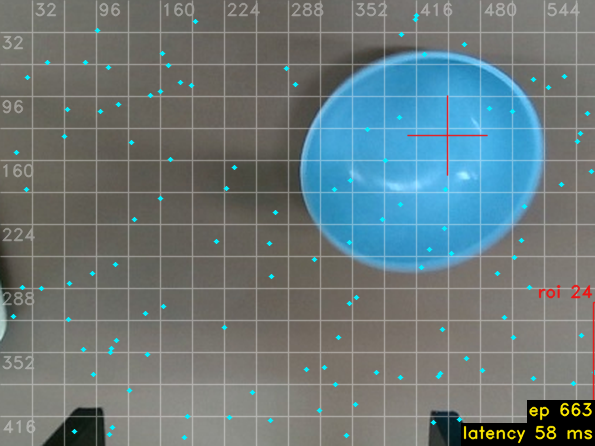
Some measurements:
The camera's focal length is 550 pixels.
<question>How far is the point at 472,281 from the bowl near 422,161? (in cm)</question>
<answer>~12.0 cm</answer>
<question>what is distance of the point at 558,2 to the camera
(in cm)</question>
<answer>~31.1 cm</answer>
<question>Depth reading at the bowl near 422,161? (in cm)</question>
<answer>~35.0 cm</answer>
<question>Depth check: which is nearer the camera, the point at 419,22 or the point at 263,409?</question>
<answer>The point at 419,22</answer>
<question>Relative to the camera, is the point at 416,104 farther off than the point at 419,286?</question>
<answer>No</answer>
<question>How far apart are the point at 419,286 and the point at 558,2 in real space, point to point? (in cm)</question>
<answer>~21.4 cm</answer>
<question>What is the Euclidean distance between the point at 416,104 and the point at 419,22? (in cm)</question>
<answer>~4.7 cm</answer>
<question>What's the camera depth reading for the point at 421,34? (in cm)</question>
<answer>~32.1 cm</answer>
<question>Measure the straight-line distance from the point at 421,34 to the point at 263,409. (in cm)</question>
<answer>~34.2 cm</answer>
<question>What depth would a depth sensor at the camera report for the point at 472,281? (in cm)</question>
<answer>~41.7 cm</answer>
